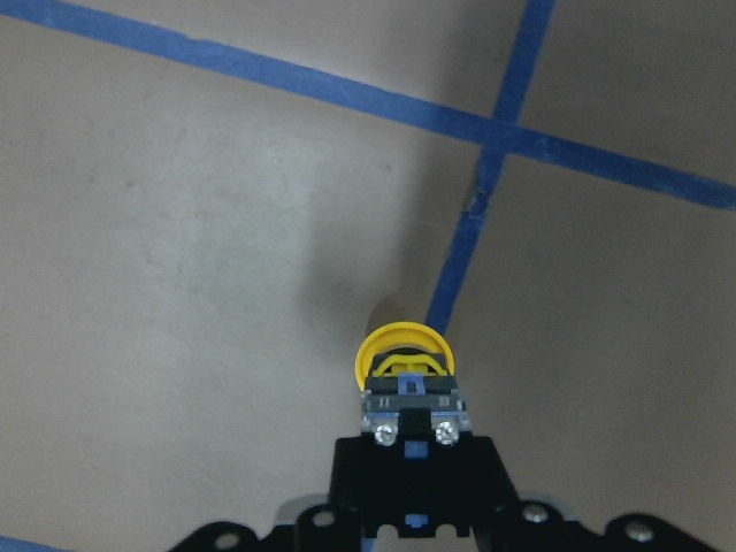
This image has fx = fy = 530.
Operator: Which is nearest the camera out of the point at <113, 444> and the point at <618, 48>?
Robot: The point at <618, 48>.
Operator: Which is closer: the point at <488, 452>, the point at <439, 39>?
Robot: The point at <488, 452>.
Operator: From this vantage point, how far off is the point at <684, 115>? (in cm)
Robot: 20.8 cm.
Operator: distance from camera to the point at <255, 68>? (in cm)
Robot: 19.9 cm.
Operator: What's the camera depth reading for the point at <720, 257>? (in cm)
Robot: 22.5 cm.
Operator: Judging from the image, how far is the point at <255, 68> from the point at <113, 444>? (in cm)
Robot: 17.7 cm.
